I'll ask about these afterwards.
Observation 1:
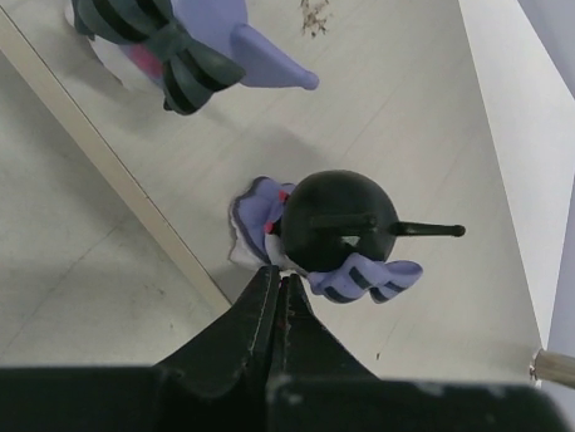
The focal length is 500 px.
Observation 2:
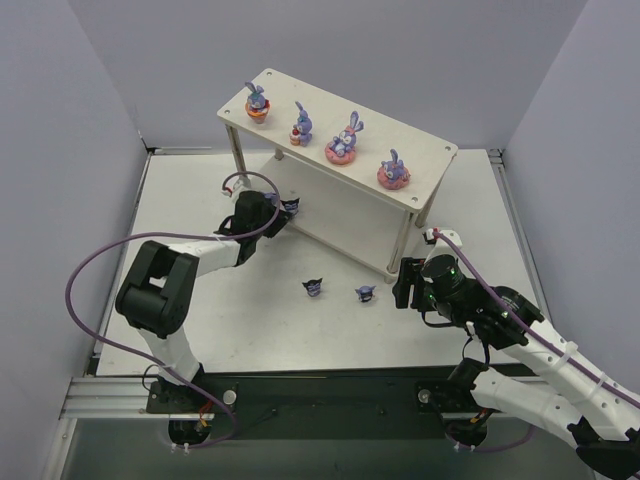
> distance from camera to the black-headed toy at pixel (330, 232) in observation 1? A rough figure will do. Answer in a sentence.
The black-headed toy at pixel (330, 232) in observation 1 sits 130 millimetres from the camera.
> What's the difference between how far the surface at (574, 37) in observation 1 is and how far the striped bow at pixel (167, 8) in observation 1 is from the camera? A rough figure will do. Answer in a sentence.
From the camera, the surface at (574, 37) in observation 1 is more distant than the striped bow at pixel (167, 8) in observation 1 by 451 millimetres.
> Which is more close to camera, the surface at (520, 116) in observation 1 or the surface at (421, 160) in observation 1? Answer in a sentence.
Of the surface at (421, 160) in observation 1 and the surface at (520, 116) in observation 1, the one nearer the lens is the surface at (421, 160) in observation 1.
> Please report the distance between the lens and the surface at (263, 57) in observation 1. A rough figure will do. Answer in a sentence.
The picture puts the surface at (263, 57) in observation 1 at a depth of 101 millimetres.
